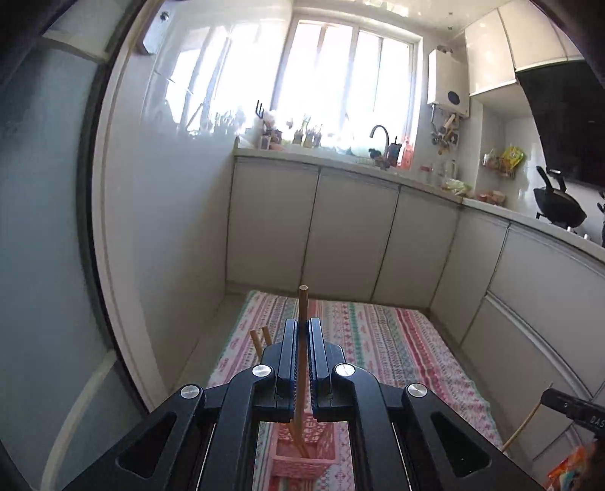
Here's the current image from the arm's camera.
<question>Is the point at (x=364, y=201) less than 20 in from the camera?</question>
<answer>no</answer>
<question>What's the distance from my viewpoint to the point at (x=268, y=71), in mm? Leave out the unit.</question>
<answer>1095</answer>
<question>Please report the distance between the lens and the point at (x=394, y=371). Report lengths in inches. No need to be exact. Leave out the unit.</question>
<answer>19</answer>
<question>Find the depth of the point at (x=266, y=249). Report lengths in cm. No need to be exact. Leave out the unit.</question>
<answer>116</answer>
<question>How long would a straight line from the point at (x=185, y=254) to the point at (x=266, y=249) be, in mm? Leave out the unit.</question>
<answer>506</answer>
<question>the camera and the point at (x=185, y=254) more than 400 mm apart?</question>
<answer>yes</answer>
